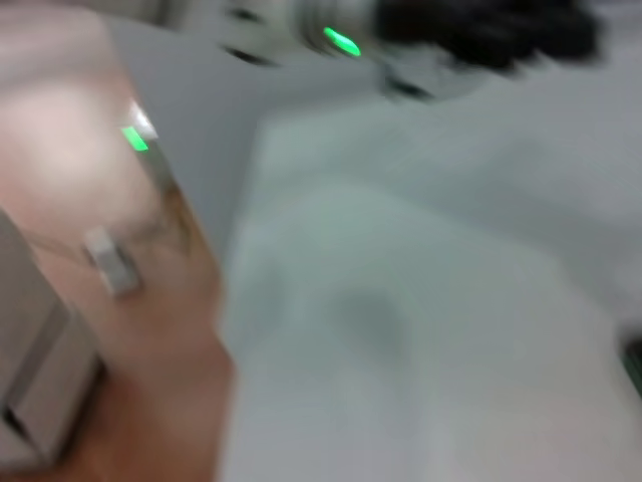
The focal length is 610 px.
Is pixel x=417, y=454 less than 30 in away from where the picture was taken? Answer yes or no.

Yes.

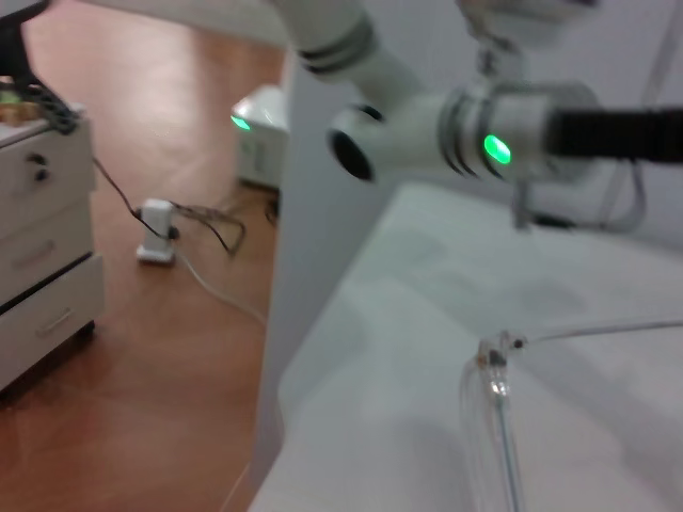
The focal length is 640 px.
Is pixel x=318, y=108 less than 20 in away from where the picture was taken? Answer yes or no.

No.

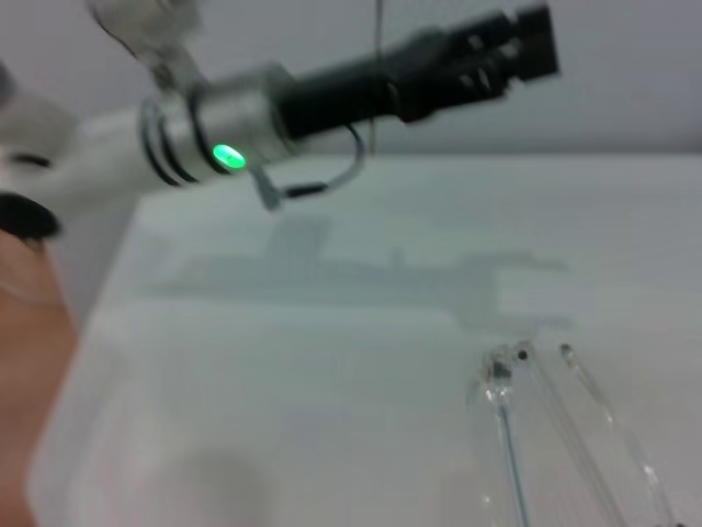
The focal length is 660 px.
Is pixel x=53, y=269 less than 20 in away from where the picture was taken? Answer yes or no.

No.

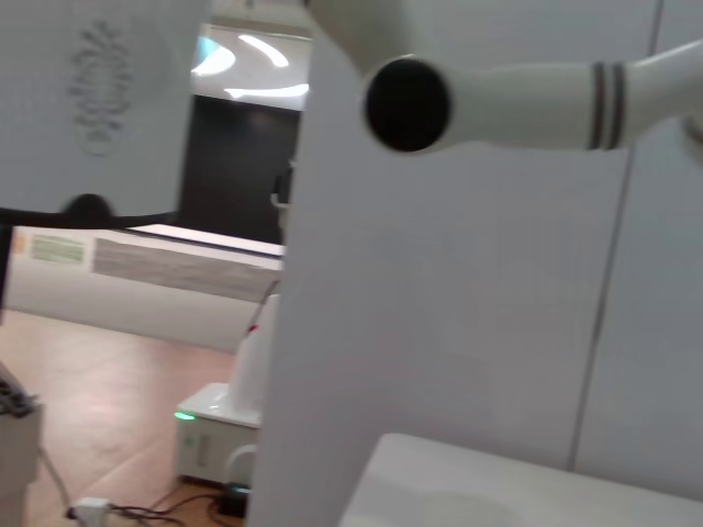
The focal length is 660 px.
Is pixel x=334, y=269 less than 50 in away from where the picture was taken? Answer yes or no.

Yes.

